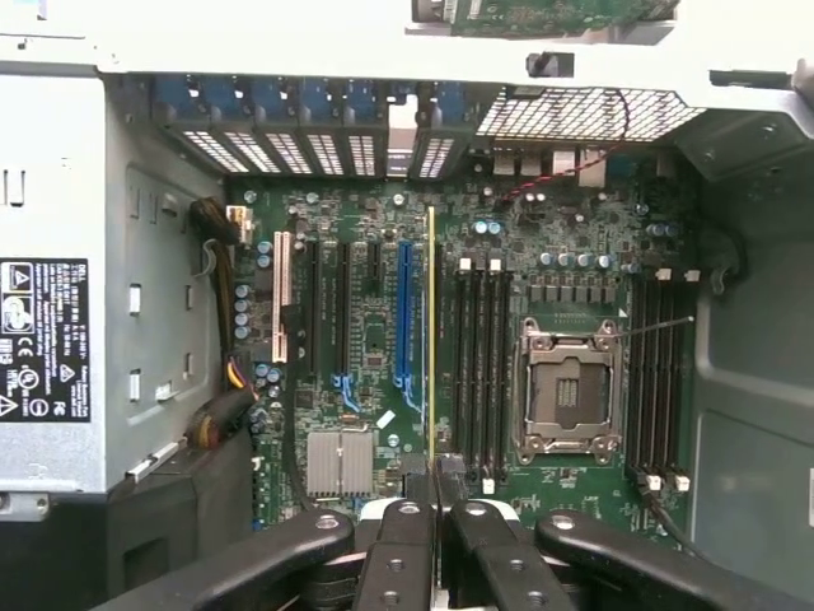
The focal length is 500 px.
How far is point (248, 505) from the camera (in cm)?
31.2
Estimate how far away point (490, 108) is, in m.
0.260
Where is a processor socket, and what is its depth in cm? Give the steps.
Position in the image: (569, 376)
Edges: (568, 335), (568, 452)
Size in the image = 452 - 335 = 117 px
Real size: about 8.2 cm
Depth = focal length * real size / size in the image = 500 * 8.2 / 117 = 35.0 cm
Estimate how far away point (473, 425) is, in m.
0.344
